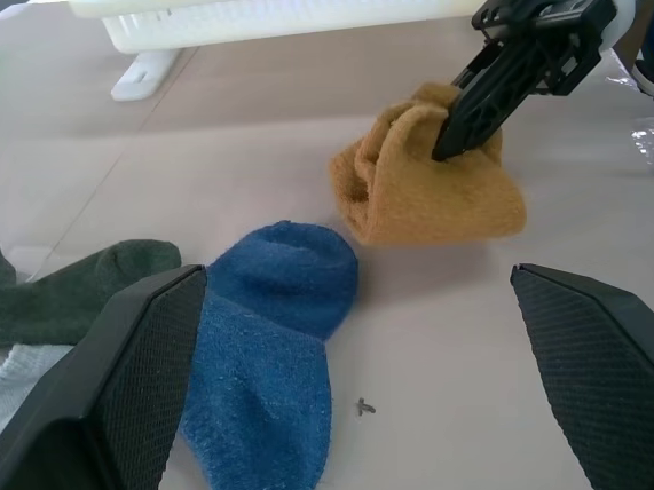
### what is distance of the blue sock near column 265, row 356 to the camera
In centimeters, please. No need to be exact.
18 centimeters

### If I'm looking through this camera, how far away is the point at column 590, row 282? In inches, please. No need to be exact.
3 inches

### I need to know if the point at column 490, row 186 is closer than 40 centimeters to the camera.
yes

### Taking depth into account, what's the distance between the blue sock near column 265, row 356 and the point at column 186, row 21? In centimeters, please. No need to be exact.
33 centimeters

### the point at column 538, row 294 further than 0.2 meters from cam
no

